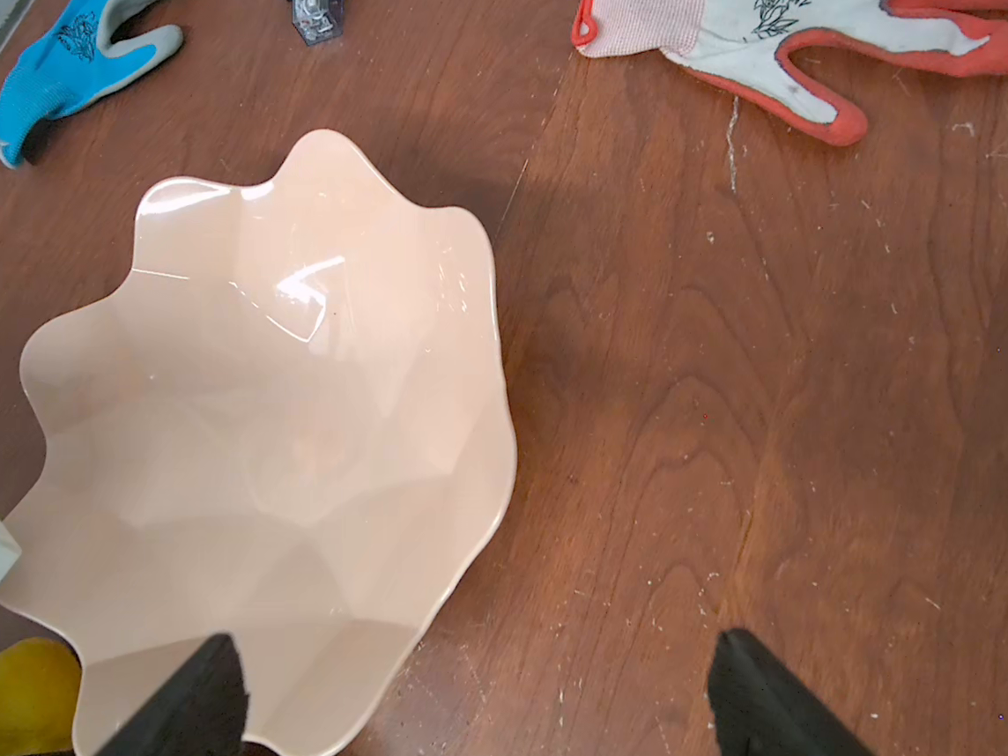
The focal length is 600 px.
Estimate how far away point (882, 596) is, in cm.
22.1
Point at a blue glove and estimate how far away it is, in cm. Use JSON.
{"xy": [72, 65], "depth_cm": 46.1}
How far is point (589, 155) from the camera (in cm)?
32.0
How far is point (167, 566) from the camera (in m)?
0.283
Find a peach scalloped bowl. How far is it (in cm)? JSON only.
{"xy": [272, 491], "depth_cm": 30.4}
